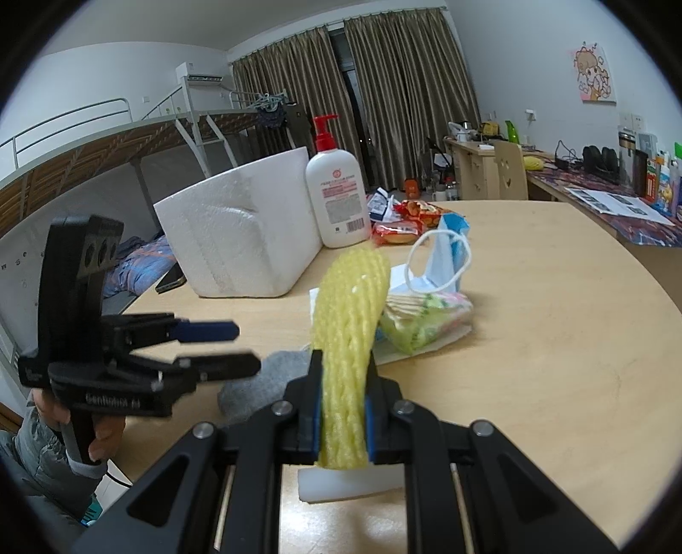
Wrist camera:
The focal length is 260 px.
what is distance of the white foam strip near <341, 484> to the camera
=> It's about 11.5cm away.
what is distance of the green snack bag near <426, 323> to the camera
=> It's about 18.0cm away.
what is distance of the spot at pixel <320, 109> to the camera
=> It's about 298.9cm away.
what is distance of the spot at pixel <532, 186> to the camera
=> It's about 65.5cm away.
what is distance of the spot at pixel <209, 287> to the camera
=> It's about 33.7cm away.
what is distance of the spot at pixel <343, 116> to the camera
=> It's about 300.6cm away.
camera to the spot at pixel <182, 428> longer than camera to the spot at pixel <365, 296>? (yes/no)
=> Yes
